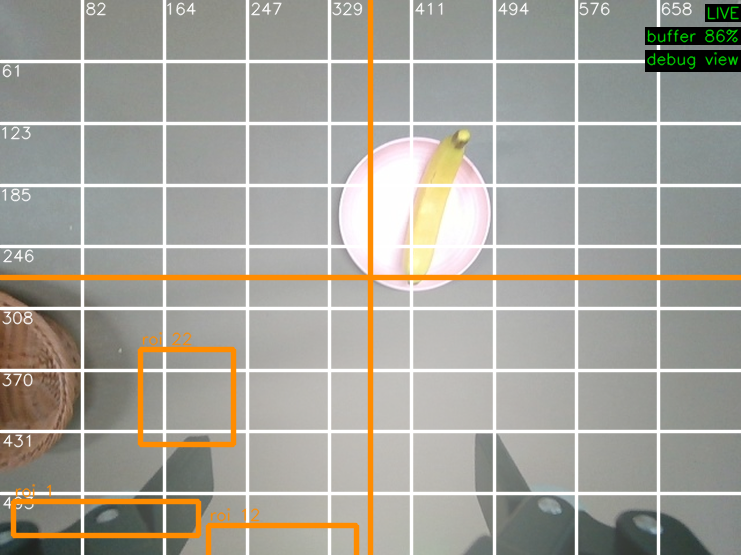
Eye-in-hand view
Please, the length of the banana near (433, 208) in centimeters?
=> Roughly 18 cm
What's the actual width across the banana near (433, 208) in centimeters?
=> Roughly 4 cm
